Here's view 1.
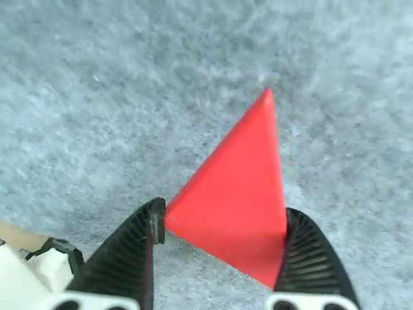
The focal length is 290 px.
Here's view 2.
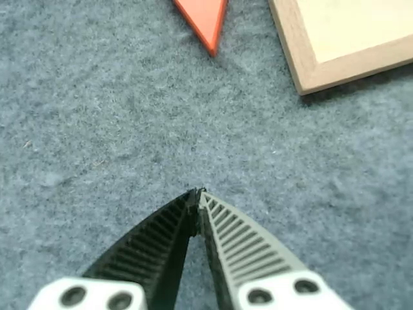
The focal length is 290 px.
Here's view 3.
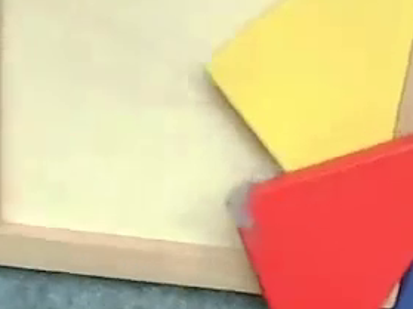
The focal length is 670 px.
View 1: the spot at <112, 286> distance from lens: 8 centimeters
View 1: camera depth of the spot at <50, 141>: 14 centimeters
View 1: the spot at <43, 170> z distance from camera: 15 centimeters
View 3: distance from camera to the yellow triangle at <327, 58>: 16 centimeters
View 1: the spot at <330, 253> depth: 9 centimeters
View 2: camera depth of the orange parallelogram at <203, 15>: 13 centimeters
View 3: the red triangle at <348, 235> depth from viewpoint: 16 centimeters
